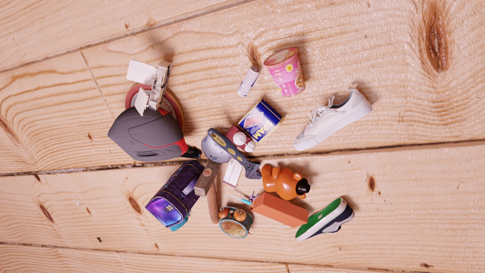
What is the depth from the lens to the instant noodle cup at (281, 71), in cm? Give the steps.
Opposite edges: (278, 51), (292, 95)
True size parallel to the image plane: about 12.6 cm
Apparent size = sqrt((292 - 278)^2 + (95 - 51)^2) = 46 px
Focal length: about 350 px
Depth = focal length * true size / apparent size = 350 * 12.6 / 46 = 95.9 cm
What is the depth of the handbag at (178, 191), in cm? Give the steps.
Opposite edges: (204, 166), (158, 220)
True size parallel to the image plane: about 25.2 cm
Apparent size = sqrt((204 - 158)^2 + (220 - 166)^2) = 71 px
Depth = focal length * true size / apparent size = 350 * 25.2 / 71 = 124.2 cm
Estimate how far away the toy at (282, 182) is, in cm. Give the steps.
Opposite edges: (261, 170), (308, 192)
True size parallel to the image plane: about 16.9 cm
Apparent size = sqrt((308 - 261)^2 + (192 - 170)^2) = 52 px
Depth = focal length * true size / apparent size = 350 * 16.9 / 52 = 113.7 cm
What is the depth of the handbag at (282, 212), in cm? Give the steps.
Opposite edges: (253, 200), (307, 222)
True size parallel to the image plane: about 19.7 cm
Apparent size = sqrt((307 - 253)^2 + (222 - 200)^2) = 58 px
Depth = focal length * true size / apparent size = 350 * 19.7 / 58 = 118.9 cm
